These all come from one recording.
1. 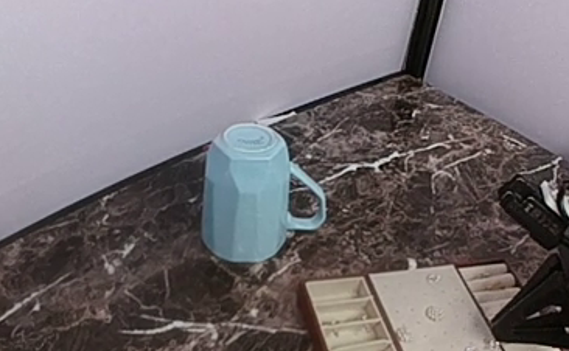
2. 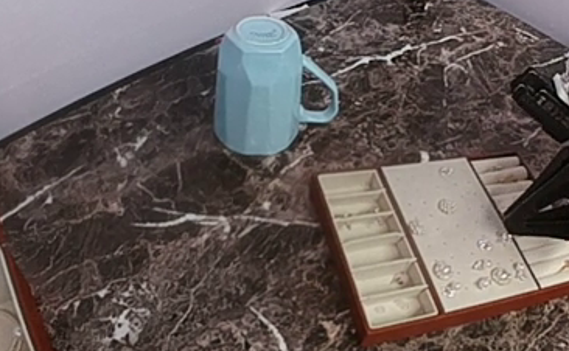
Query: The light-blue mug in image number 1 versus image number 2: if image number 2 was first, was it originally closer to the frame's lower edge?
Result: No.
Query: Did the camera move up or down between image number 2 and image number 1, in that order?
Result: Up.
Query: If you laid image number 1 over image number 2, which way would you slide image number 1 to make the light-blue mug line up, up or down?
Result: Up.
